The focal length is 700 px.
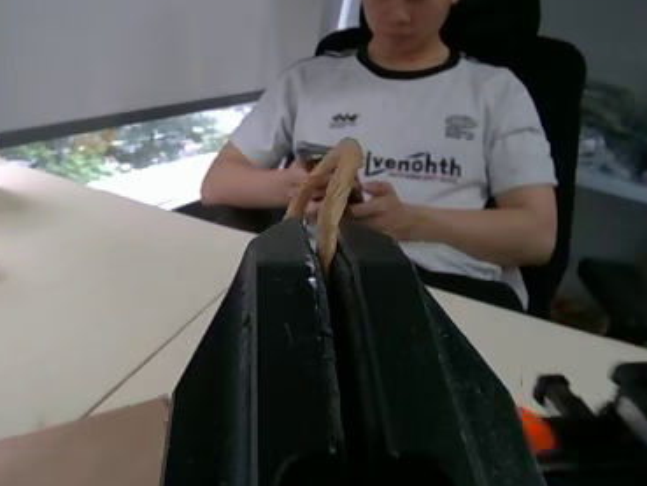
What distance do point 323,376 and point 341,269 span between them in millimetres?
16

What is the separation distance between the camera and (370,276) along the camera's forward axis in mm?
76

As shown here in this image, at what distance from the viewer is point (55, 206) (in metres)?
0.732

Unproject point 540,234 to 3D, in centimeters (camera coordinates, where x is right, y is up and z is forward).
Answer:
(32.6, 1.6, 109.3)

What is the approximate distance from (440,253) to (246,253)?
38.79 inches

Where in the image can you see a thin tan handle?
(334, 185)

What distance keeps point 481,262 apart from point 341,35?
1.538ft

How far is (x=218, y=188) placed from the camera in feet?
3.817

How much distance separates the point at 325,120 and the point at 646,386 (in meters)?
0.954

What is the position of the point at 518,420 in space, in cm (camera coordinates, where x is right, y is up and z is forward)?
(1.8, -1.6, 6.8)

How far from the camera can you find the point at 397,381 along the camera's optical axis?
6.5 centimetres

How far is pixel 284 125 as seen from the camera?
1.207 metres

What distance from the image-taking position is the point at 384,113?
1.124 meters

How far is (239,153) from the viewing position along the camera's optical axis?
48.14 inches

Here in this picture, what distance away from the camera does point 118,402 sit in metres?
0.440
